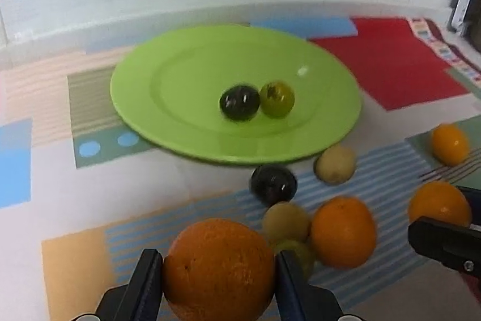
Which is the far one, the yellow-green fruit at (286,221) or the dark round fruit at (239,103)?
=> the dark round fruit
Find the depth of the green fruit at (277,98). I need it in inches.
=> 10.3 in
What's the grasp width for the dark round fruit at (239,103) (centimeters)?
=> 3.1 cm
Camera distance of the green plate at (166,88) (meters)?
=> 0.300 m
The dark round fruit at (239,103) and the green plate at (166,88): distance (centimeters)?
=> 7.8 cm
